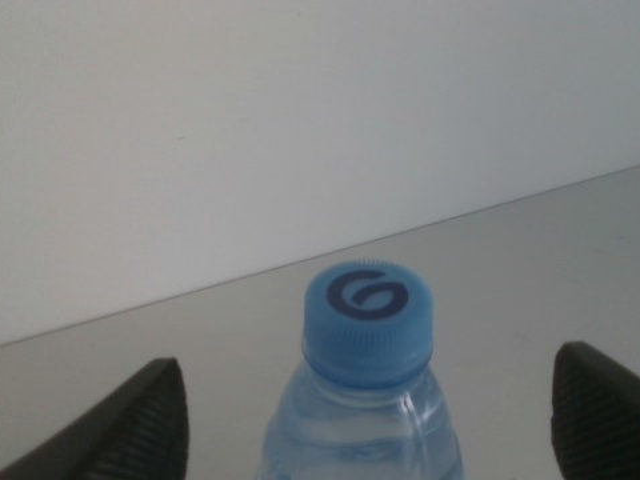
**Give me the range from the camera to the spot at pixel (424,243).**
0.479 m

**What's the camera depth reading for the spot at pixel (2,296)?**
0.358 m

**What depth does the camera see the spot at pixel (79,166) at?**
0.339 m

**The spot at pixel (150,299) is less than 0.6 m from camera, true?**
yes

